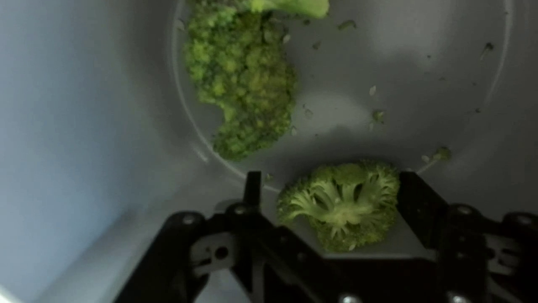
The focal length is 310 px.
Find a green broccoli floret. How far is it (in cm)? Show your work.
Location: (344, 206)
Edges: (278, 215), (396, 200)
Size in the image = sqrt((396 - 278)**2 + (215 - 200)**2) = 119 px
Physical size ~ 6.6 cm
Depth = focal length * physical size / size in the image = 310 * 6.6 / 119 = 17.2 cm
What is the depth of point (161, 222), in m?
0.14
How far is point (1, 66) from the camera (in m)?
0.07
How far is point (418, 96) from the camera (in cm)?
15.9
